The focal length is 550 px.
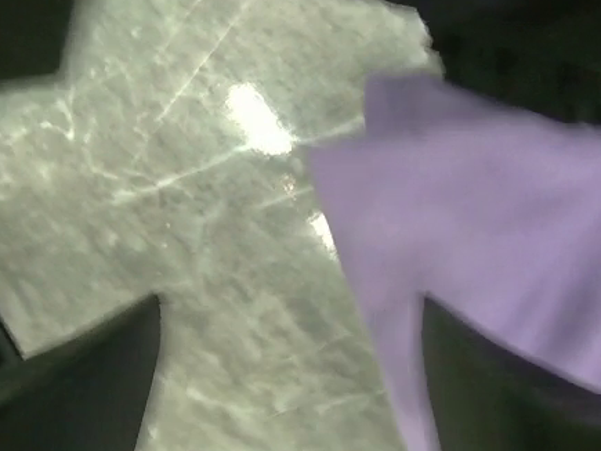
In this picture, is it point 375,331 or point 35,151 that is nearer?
point 375,331

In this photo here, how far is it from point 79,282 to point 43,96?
0.359 ft

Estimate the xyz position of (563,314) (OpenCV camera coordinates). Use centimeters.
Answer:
(11.1, 3.8, 22.5)

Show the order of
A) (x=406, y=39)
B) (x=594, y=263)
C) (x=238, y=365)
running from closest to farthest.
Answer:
(x=594, y=263), (x=406, y=39), (x=238, y=365)

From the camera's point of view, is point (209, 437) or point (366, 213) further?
point (209, 437)

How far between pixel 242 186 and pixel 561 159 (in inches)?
5.76

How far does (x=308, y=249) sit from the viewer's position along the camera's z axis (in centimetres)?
26.5

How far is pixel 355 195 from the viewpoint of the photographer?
25.2 centimetres

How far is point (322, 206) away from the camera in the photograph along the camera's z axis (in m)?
0.261

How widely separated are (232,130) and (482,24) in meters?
0.150

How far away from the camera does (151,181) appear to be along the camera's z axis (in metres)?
0.294

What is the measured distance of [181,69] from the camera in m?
0.282

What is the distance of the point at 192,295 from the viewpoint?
0.291 metres

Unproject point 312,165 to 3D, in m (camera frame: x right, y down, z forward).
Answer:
(0.006, -0.029, 0.261)

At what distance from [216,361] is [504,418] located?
224mm

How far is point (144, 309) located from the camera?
0.135 meters

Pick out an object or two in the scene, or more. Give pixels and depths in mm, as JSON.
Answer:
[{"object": "purple cloth", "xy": [546, 260], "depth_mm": 224}]

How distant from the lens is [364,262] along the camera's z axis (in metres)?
0.253
